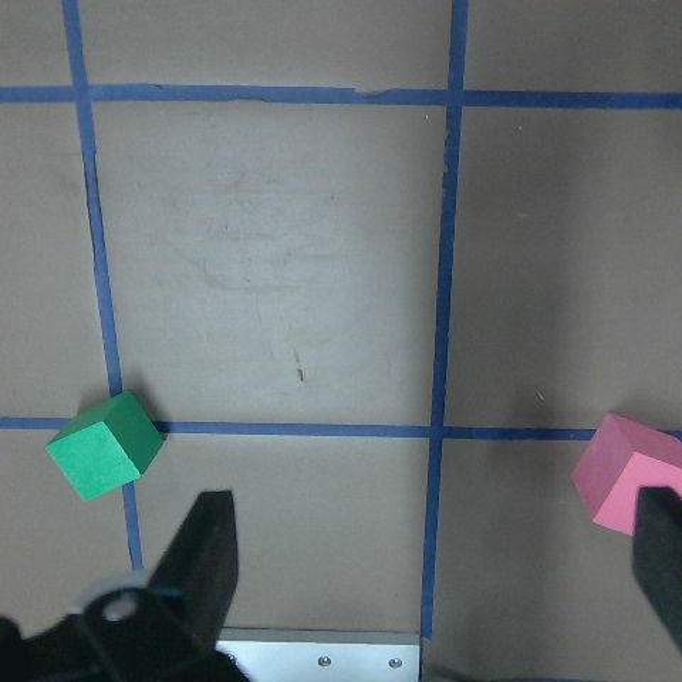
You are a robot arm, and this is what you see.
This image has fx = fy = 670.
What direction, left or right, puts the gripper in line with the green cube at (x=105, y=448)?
Confirmed: left.

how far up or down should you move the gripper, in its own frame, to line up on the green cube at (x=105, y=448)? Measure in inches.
You'd move 3.7 in down.

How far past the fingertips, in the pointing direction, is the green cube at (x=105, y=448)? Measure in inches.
Around 10.7 in to go.

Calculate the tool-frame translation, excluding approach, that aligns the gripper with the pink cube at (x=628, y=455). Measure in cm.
The gripper should go 14.5 cm to the right and 9.7 cm down.

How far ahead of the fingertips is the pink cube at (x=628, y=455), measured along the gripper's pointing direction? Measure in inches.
Roughly 10.8 in ahead of the tips.

